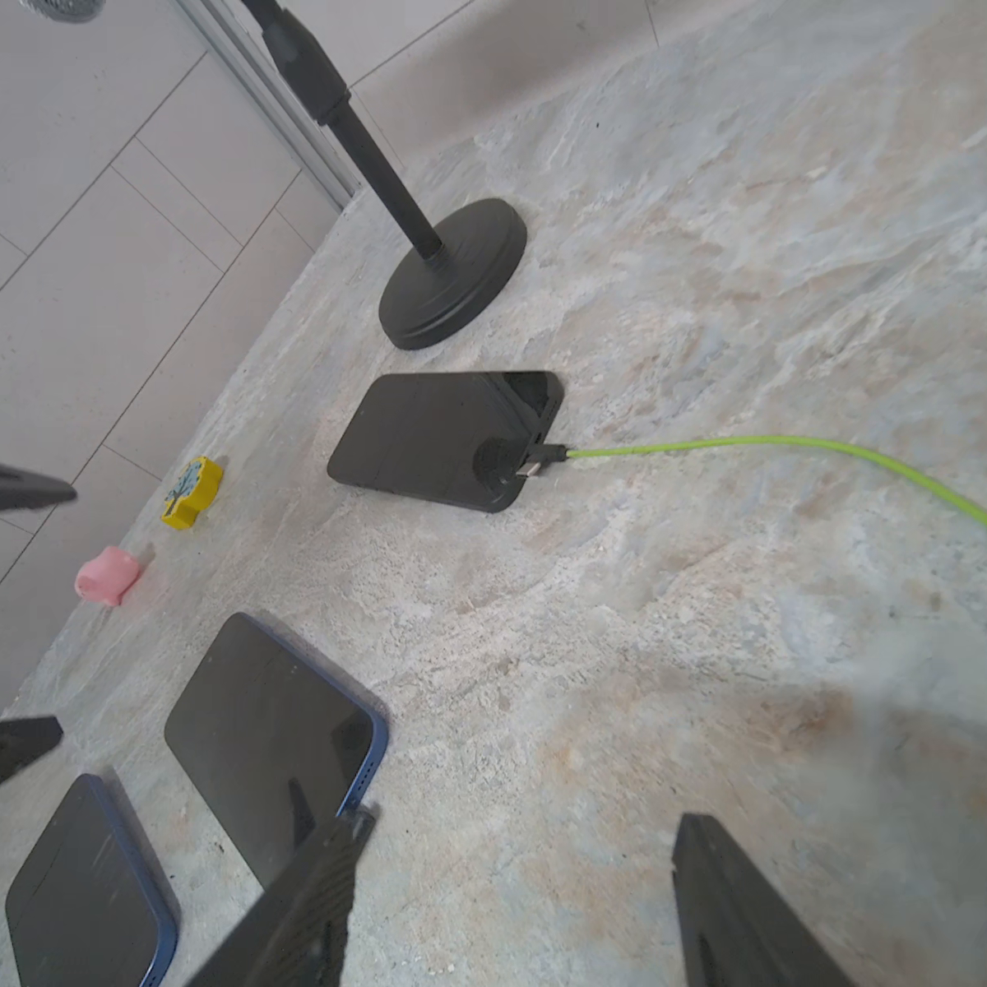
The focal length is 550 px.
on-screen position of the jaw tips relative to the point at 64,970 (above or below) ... above
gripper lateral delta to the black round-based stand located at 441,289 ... 4.8 centimetres left
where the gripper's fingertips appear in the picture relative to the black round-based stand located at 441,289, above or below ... below
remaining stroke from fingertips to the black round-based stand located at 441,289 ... 30.9 centimetres
